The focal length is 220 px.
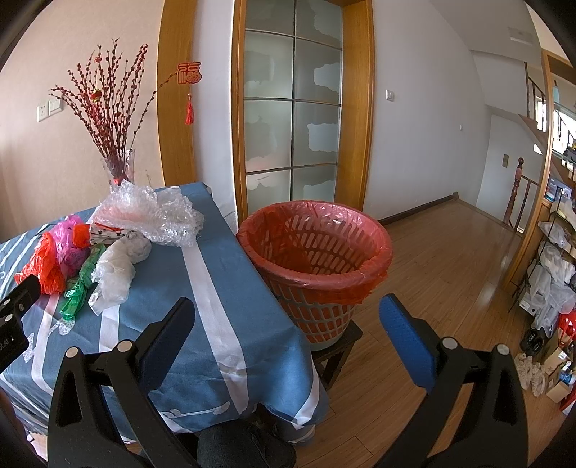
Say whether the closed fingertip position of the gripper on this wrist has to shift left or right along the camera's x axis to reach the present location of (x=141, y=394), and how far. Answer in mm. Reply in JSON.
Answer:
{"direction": "left", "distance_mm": 42}

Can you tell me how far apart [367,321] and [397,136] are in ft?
4.939

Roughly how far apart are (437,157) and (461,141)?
99.6 cm

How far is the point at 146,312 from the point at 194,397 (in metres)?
0.110

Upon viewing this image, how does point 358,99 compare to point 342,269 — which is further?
point 358,99

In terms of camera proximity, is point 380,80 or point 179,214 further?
point 380,80

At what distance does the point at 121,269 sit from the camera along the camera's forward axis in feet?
0.746

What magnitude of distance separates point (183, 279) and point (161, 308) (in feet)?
0.183

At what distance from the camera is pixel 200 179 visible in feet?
3.362

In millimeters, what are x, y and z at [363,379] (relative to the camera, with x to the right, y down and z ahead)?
(344, 656, 802)

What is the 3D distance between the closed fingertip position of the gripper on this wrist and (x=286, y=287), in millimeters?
187

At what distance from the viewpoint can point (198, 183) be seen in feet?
2.076

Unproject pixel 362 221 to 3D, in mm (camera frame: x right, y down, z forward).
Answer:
(162, -28, 461)

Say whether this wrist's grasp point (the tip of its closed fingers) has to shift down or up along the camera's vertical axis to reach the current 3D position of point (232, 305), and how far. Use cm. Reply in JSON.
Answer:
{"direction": "down", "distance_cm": 4.2}

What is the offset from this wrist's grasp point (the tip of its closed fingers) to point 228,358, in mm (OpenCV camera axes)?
(-58, 83, 55)

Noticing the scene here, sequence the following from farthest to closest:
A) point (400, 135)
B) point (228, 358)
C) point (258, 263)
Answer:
point (400, 135)
point (258, 263)
point (228, 358)

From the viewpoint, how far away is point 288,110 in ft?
4.484

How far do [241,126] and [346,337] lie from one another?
100.2 cm

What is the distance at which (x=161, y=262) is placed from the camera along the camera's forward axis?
29.2 cm

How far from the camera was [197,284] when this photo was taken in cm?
25.8

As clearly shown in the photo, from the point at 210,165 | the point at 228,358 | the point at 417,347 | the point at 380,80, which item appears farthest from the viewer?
the point at 380,80

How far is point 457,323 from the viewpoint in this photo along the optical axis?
997mm

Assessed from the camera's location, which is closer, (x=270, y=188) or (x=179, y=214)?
(x=179, y=214)

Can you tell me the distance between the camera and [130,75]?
44.9 cm

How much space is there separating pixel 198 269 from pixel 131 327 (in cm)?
12.3

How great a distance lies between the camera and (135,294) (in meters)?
0.229

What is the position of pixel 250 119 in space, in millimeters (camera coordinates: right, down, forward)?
(-235, -733, 1275)
